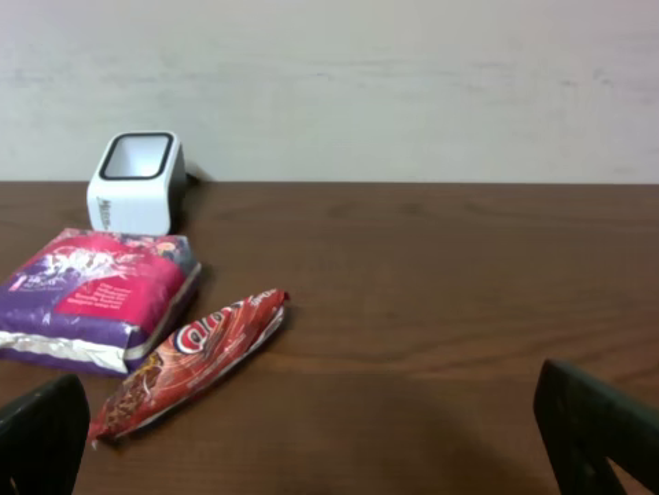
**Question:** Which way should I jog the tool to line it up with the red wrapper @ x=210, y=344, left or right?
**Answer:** left

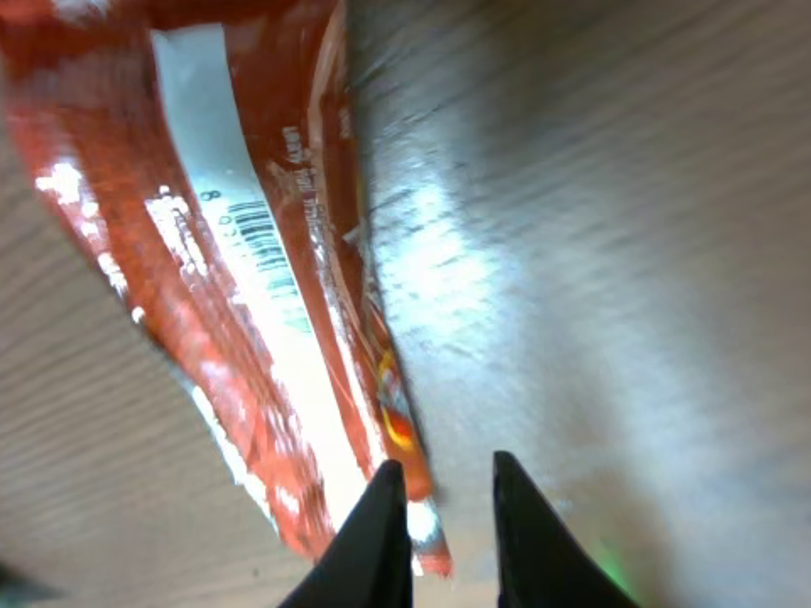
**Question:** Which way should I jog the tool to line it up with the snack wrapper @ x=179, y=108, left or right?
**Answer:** left

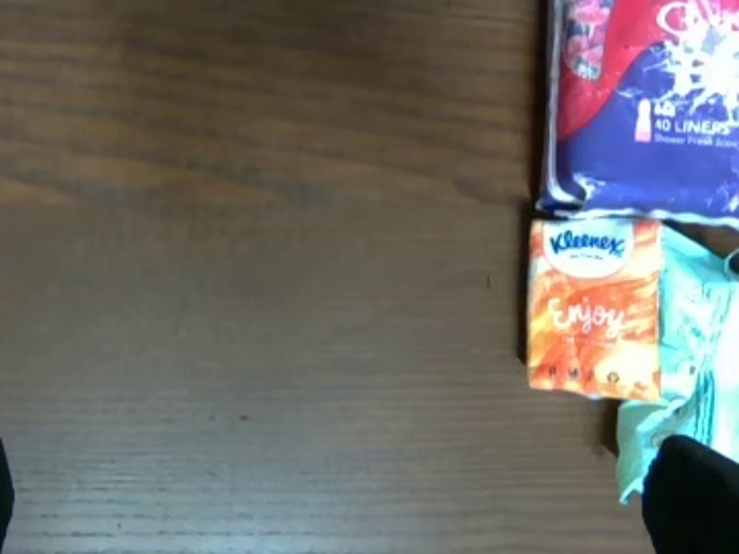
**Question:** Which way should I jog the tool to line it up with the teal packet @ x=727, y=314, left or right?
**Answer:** right

